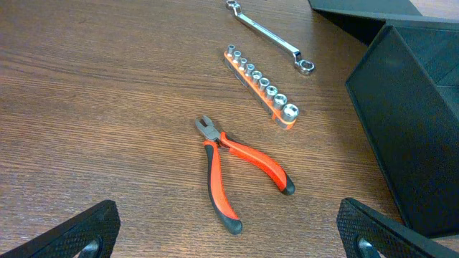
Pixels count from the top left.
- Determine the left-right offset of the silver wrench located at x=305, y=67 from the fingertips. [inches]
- For the silver wrench located at x=305, y=67: 4 inches to the right.
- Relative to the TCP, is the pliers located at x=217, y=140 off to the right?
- No
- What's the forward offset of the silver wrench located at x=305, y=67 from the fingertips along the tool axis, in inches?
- Around 9 inches forward.
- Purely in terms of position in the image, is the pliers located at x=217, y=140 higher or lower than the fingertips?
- In the image, the pliers located at x=217, y=140 appears higher than the fingertips.
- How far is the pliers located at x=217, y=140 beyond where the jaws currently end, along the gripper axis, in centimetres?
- 12 centimetres ahead.
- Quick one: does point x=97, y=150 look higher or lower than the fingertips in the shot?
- Point x=97, y=150 is higher in the shot.
